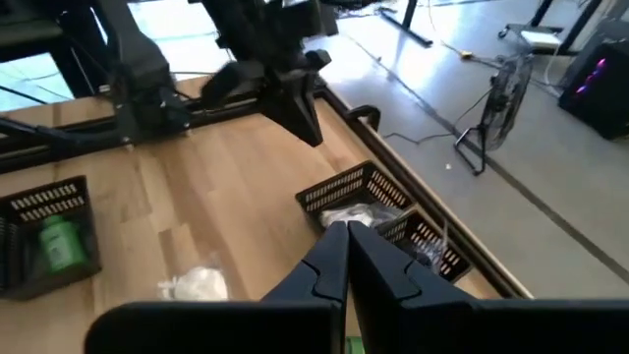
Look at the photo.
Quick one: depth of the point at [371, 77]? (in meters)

2.501 meters

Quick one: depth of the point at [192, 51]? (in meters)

2.474 meters

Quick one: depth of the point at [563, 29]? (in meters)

3.248 meters

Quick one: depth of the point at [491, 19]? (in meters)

3.502 meters

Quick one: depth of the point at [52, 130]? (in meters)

0.523 meters

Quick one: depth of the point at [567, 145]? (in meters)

2.118 meters

